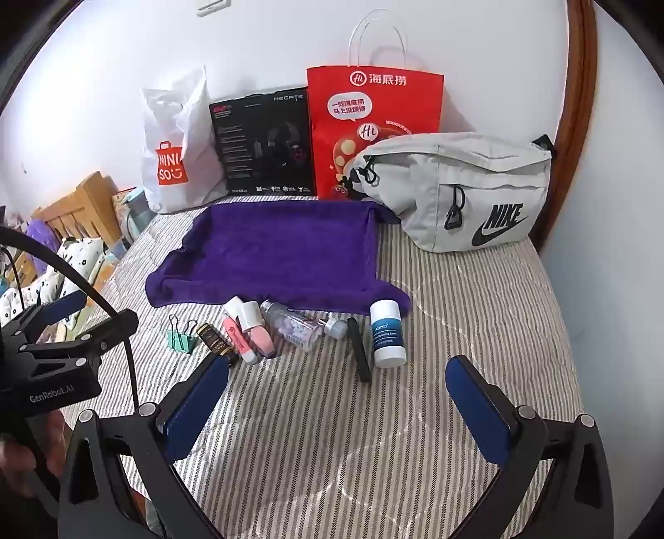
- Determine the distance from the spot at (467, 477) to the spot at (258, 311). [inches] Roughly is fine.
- 12 inches.
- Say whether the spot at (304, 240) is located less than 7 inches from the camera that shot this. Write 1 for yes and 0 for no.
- 0
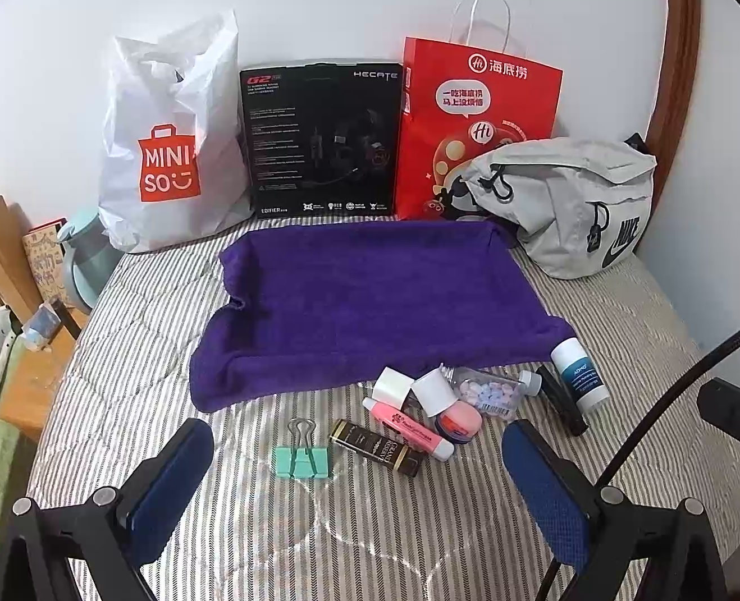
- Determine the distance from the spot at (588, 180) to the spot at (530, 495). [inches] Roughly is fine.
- 16 inches.
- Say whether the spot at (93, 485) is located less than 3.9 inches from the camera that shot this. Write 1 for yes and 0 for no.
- 0
